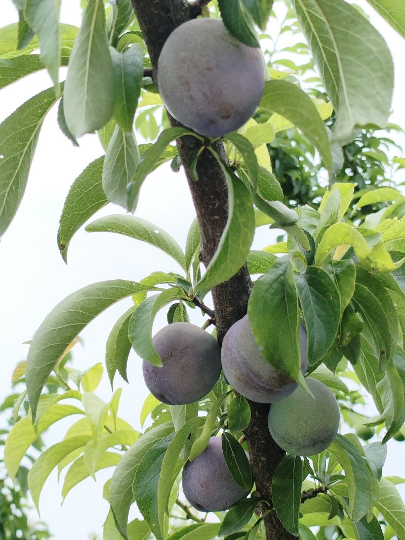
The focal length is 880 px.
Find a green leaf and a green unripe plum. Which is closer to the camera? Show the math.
Green leaf: at (69, 328), depth ≈ 49.5 cm
Green unripe plum: at (209, 78), depth ≈ 37.3 cm
Depths: 37.3 < 49.5
Closer: green unripe plum
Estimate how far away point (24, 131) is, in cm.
46.7
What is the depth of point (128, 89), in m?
0.397
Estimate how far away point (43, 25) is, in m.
0.359
